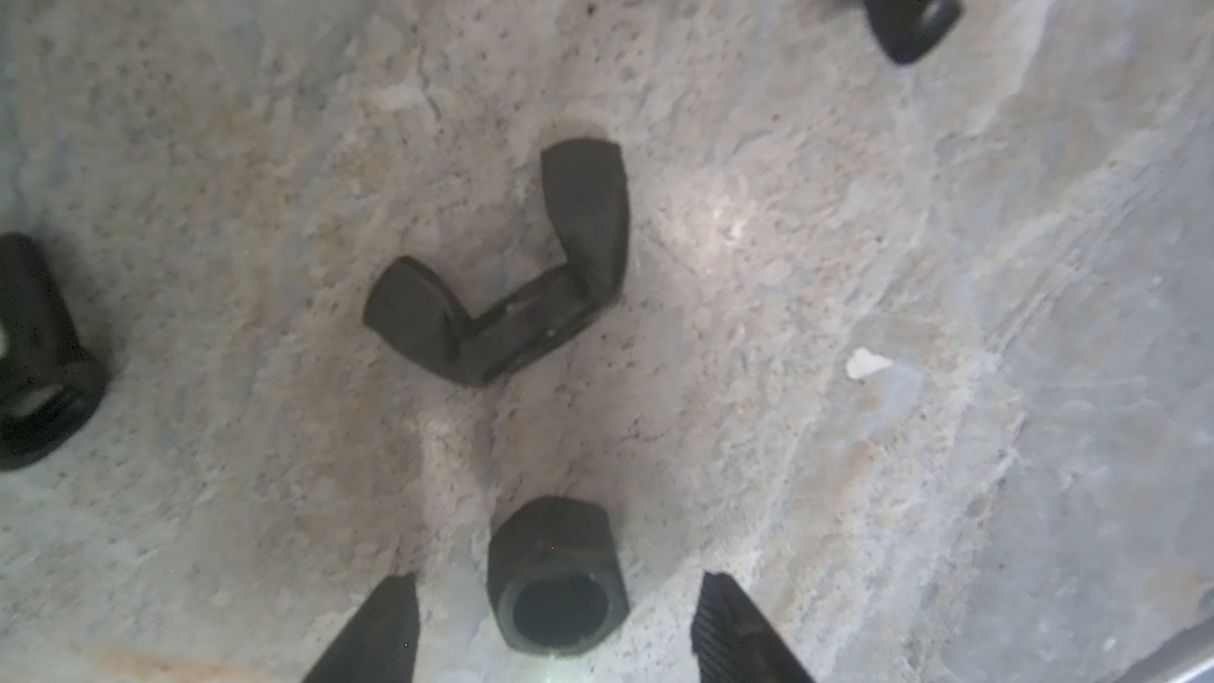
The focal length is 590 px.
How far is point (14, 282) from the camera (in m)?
0.074
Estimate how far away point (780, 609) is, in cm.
11.0
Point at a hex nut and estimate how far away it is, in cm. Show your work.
Position in the image: (554, 571)
Edges: (488, 592), (618, 562)
Size in pixels = √((618 - 488)² + (592 - 562)²) = 133 px
Physical size ≈ 2.0 cm
Distance from the camera = focal length × physical size / size in pixels = 590 × 2.0 / 133 = 8.9 cm
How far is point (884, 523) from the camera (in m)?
0.105
